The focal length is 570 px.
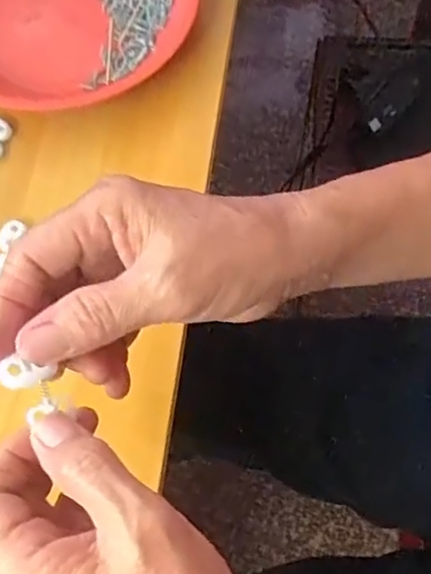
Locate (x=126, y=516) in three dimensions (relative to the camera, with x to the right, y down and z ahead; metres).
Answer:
(-0.031, 0.080, 0.191)

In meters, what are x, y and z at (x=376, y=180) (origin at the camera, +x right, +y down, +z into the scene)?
(0.075, -0.048, 0.268)

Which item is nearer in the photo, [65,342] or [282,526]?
[65,342]

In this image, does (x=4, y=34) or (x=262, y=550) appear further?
(x=262, y=550)

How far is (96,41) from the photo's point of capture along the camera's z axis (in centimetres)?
45.9

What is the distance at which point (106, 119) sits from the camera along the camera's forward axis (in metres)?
0.46

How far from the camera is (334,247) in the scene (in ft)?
0.84

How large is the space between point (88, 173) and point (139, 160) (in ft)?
0.14

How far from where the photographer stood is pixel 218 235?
0.764ft

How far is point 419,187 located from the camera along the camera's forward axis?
0.921 ft

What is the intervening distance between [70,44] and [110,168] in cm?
9.7

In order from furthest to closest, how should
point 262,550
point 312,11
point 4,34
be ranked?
point 312,11, point 262,550, point 4,34

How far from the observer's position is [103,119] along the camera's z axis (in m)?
0.46

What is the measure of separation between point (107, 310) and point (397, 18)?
120.0 cm

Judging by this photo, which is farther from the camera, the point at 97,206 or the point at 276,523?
the point at 276,523

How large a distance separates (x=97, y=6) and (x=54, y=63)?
60 mm

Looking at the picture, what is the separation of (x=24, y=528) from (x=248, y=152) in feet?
3.06

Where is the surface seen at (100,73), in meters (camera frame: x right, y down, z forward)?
(-0.080, -0.148, 0.442)

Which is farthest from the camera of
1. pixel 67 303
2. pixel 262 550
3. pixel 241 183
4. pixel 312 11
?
pixel 312 11

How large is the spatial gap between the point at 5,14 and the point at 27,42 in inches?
1.21

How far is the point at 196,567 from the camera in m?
0.19

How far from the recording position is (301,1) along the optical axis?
1.21 metres

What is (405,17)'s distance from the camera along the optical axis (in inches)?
47.95
